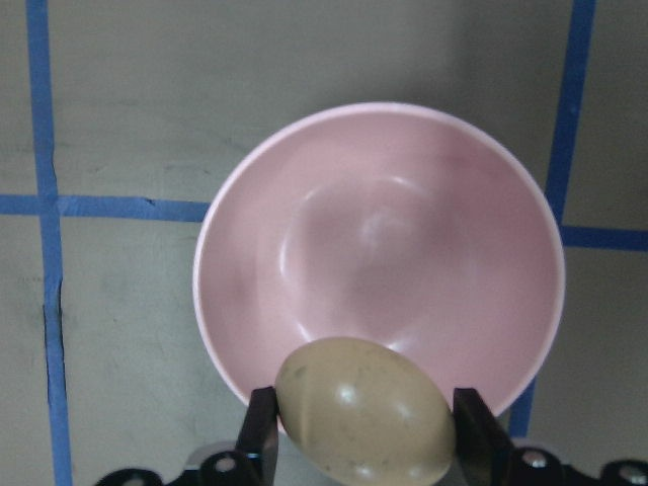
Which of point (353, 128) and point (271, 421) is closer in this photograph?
point (271, 421)

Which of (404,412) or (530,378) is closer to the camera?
(404,412)

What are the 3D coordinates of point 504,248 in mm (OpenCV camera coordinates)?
(70, 3, 187)

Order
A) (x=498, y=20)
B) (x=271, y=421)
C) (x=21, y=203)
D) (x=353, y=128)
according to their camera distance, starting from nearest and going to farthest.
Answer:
(x=271, y=421) → (x=353, y=128) → (x=498, y=20) → (x=21, y=203)

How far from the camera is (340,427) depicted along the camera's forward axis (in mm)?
145

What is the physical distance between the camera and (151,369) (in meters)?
0.241

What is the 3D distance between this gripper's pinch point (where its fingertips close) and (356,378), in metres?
0.019

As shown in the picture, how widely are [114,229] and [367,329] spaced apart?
13.2cm

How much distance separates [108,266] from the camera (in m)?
0.232

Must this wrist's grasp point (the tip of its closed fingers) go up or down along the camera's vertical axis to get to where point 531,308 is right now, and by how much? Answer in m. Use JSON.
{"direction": "up", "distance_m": 0.033}

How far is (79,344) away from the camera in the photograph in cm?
24.0

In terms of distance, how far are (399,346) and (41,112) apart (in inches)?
7.92

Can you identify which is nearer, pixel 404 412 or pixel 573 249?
pixel 404 412

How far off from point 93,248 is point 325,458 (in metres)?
0.156

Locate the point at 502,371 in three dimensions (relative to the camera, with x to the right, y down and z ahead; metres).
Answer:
(0.068, 0.050, 0.183)

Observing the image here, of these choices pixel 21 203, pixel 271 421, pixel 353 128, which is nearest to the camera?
pixel 271 421

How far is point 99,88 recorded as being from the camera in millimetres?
216

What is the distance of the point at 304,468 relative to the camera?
248mm

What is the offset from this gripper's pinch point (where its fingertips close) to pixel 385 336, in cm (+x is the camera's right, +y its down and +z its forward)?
(1.5, -1.4, 6.2)

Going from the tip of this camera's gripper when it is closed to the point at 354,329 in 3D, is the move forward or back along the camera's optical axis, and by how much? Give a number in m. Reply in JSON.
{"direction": "forward", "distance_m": 0.062}

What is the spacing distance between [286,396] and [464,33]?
0.168 m

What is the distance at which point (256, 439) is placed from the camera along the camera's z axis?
12.2 centimetres

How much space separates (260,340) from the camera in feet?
0.667

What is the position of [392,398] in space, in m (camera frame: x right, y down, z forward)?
(0.020, 0.049, 0.146)

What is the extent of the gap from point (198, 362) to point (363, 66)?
0.165 meters

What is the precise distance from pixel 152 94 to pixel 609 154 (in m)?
0.210

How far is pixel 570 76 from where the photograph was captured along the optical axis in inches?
8.10
